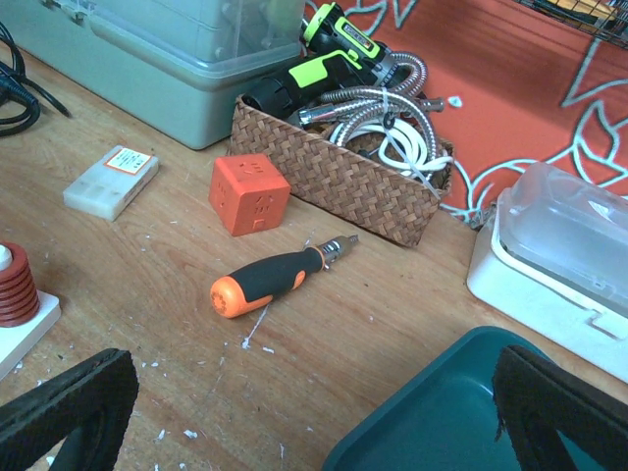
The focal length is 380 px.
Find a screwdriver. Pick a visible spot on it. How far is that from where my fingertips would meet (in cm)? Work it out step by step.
Where the fingertips would meet: at (314, 365), depth: about 9.6 cm
Screwdriver: at (270, 280), depth: about 32.1 cm
Forward = object depth - fingertip depth = 32.1 - 9.6 = 22.5 cm
Right of the fingertips: about -3.5 cm
Down from the fingertips: about 0.6 cm
Straight-line distance = sqrt(forward^2 + right^2 + down^2) = sqrt(22.5^2 + (-3.5)^2 + 0.6^2) = 22.8 cm
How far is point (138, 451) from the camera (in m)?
0.234
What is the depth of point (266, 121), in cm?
42.5
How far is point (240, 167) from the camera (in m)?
0.382
